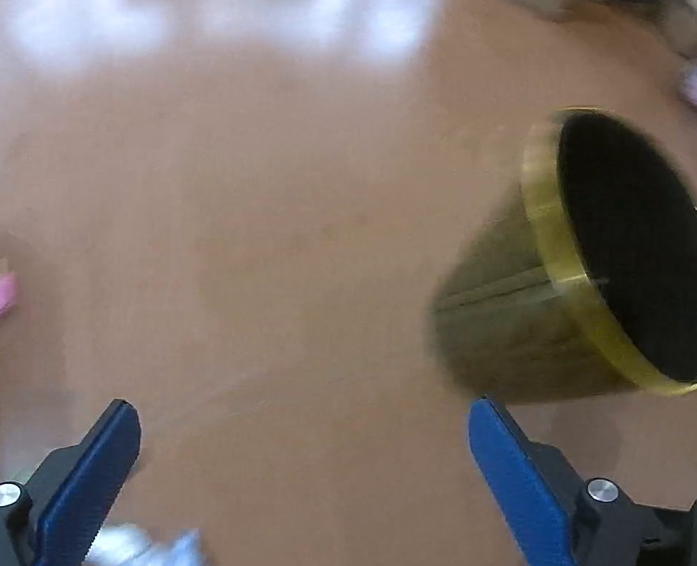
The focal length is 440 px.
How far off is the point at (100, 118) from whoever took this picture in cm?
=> 49.3 centimeters.
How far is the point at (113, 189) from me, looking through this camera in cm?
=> 46.4 centimeters.
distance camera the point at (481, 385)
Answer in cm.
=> 43.9 centimeters.
